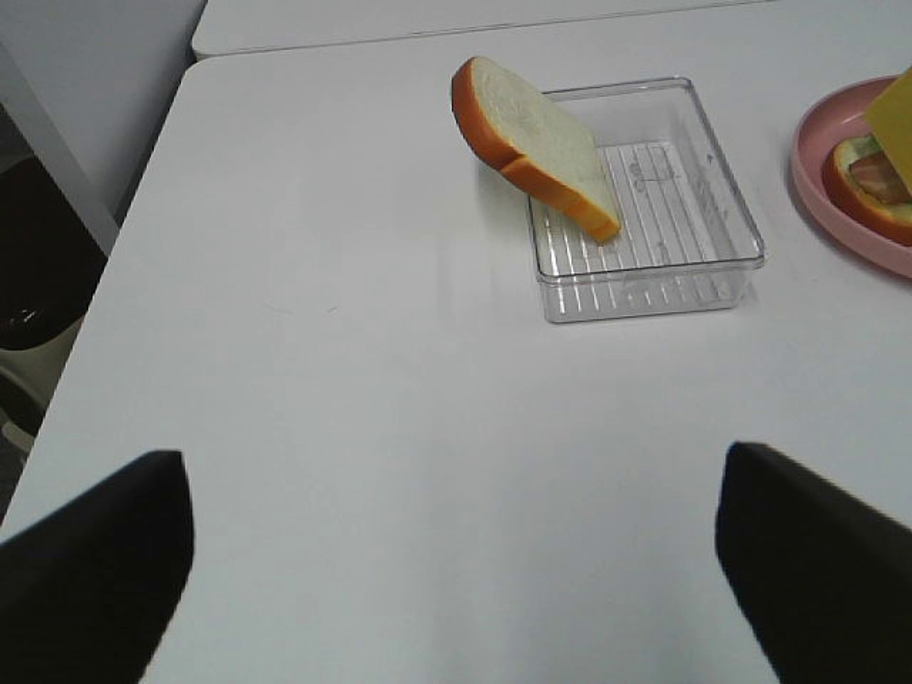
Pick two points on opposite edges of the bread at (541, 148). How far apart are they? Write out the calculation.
Physical span: about 13.8 cm
Edges: (452, 82), (616, 204)
Span in pixels = sqrt((616 - 452)^2 + (204 - 82)^2) = 204 px
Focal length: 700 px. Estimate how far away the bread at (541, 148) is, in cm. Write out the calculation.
Distance from the camera = focal length * physical span / span in pixels = 700 * 13.8 / 204 = 47.4 cm
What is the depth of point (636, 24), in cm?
66.2
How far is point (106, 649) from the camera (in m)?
0.093
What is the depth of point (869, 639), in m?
0.082
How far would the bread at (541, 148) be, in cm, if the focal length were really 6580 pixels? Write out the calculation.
Distance from the camera = focal length * physical span / span in pixels = 6580 * 13.8 / 204 = 445.1 cm
